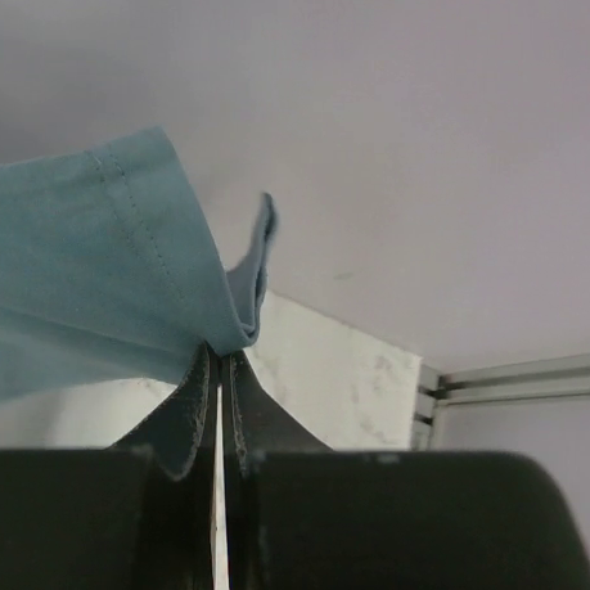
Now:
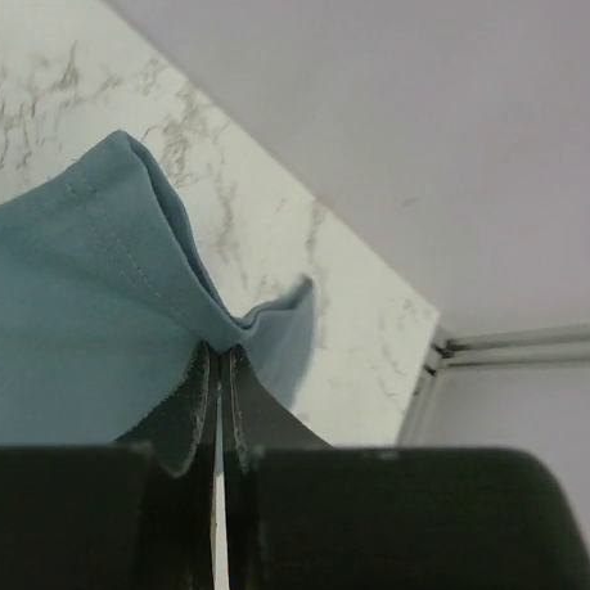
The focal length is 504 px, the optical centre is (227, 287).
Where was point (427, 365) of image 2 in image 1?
[420, 415]
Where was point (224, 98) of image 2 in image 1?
hidden
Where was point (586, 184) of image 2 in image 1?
[524, 242]
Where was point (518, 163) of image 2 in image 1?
[440, 232]
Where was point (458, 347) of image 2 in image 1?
[453, 385]
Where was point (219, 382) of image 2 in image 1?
on the gripper
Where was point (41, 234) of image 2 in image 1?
moved
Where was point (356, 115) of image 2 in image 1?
[248, 212]
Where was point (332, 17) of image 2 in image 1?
[175, 134]
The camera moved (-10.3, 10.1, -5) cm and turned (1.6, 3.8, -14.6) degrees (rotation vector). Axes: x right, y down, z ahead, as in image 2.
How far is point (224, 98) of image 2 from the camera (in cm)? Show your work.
Match in image 1: hidden, so can't triangulate
Estimated depth ≈ 46.6 cm
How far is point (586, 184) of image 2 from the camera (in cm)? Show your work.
Match in image 1: (524, 242)
Lens distortion: small
With the camera's turn undone = (524, 242) rotated by (-1.6, -3.8, 14.6) degrees = (481, 327)
Disparity in y = 327 - 184 = 143 px
Pixels from centre = 327 - 287 = 40 px
Depth = (focal length * move down - pixels from centre * move ahead) / disparity = (504 * 10.1 - 40 * (-5)) / 143 = (5090.4 - (-200)) / 143 = 5290.4 / 143 = 37.0 cm
